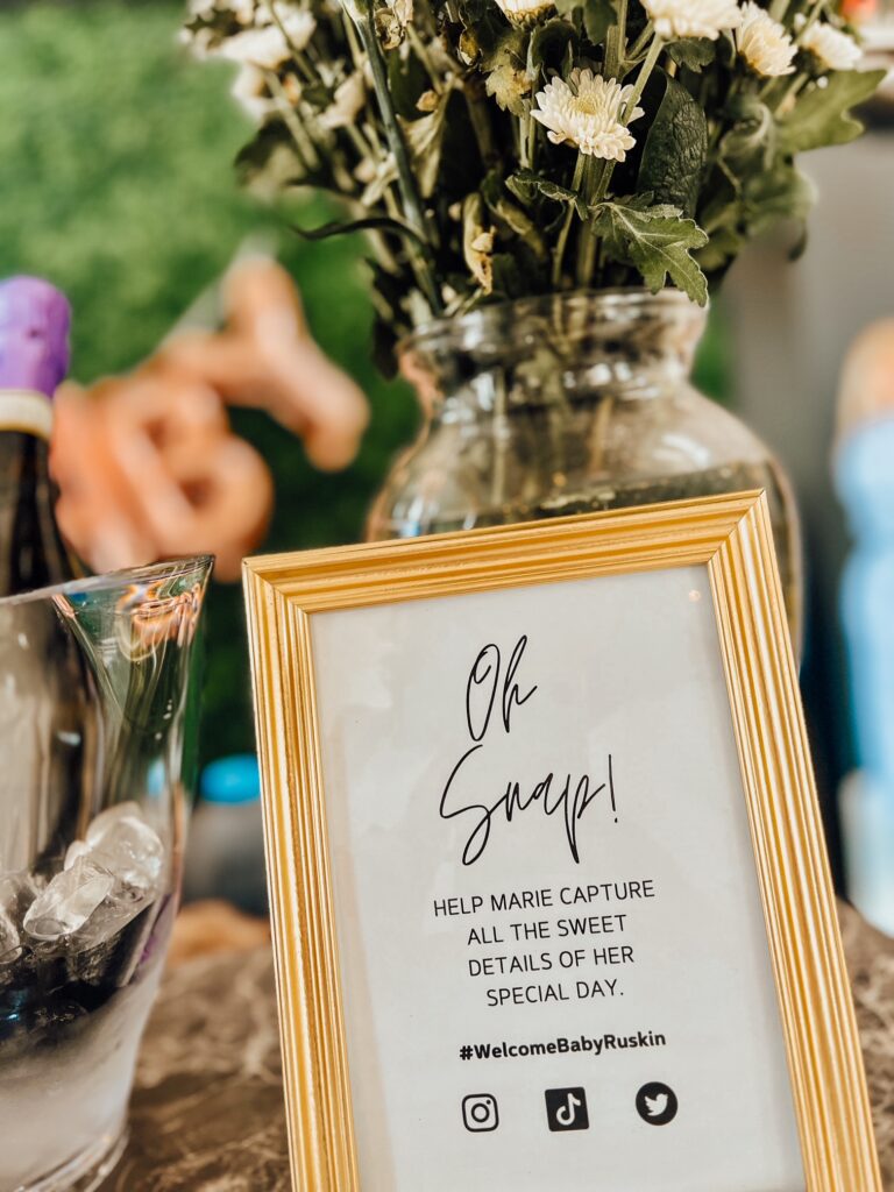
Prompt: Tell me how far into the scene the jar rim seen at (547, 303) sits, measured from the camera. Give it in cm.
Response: The jar rim seen at (547, 303) sits about 49.5 cm away.

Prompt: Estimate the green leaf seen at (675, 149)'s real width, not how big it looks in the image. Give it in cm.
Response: Probably around 1.9 cm.

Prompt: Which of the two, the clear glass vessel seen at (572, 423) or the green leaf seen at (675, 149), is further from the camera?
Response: the clear glass vessel

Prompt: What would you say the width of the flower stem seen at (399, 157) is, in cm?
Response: Around 0.5 cm, I'd say.

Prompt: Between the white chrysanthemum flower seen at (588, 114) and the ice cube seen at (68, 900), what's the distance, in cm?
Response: It's about 28.2 cm.

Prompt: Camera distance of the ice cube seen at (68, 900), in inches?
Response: It's 17.5 in away.

